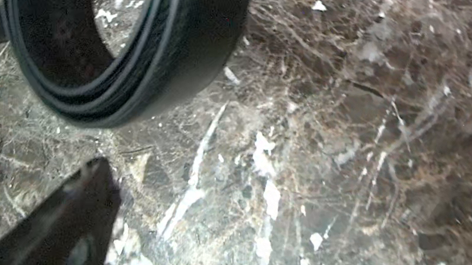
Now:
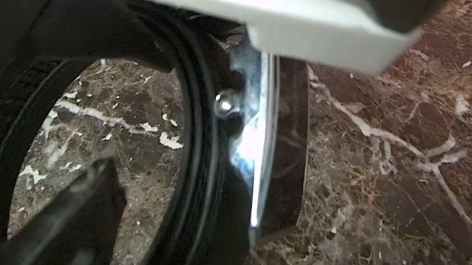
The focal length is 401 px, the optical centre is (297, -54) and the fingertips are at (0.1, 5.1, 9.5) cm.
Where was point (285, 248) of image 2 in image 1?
[334, 36]
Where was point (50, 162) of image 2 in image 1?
[117, 3]
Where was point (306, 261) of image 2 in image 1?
[356, 44]
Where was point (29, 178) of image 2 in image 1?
[104, 19]
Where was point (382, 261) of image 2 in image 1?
[434, 33]
